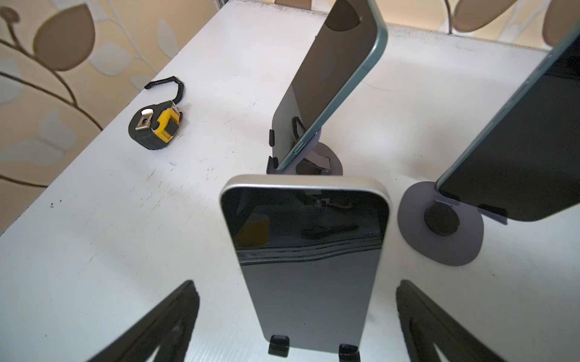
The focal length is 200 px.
Fingertips to the yellow-and-black tape measure seen at (154, 125), what's the distance in millimeters? Format: JSON
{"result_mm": 306}
distance gripper fingertips→the grey phone stand seen at (317, 160) in millimeters? Format: JSON
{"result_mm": 166}
What advance is still needed to bring the fingertips level with the black stand seen at (439, 223) in millimeters? Format: JSON
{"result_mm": 109}
teleop check: sideways distance from claw to the black stand seen at (439, 223) in millimeters? Format: JSON Count left as positive.
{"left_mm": -154}
